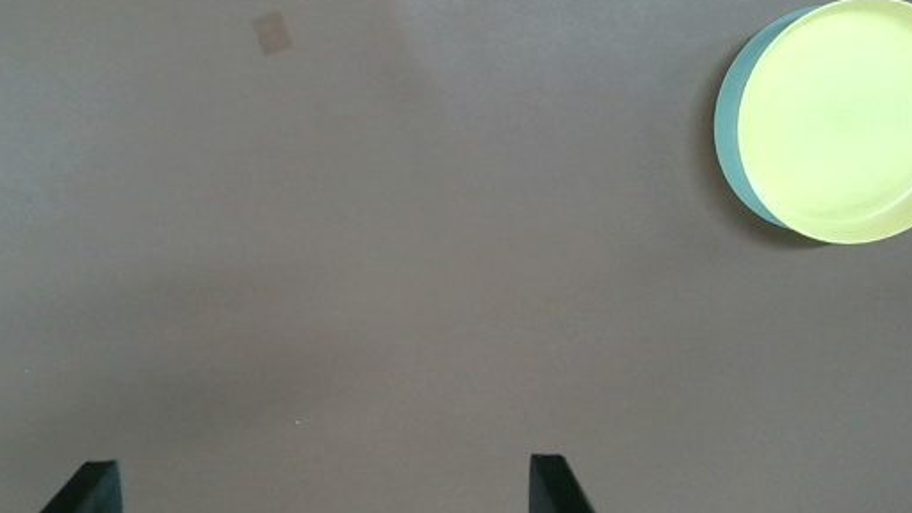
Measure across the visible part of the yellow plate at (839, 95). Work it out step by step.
Physical size ≈ 18.6 cm
Edges: (837, 2), (837, 241)
Apparent size = 241 − 2 = 239 px
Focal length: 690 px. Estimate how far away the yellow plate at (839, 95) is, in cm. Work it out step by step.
Distance from the camera = focal length × physical size ÷ apparent size = 690 × 18.6 ÷ 239 = 53.7 cm
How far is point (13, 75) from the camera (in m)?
0.540
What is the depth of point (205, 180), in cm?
55.1
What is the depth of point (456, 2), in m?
0.536
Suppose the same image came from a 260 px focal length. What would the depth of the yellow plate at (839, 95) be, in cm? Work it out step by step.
Distance from the camera = focal length × physical size ÷ apparent size = 260 × 18.6 ÷ 239 = 20.2 cm
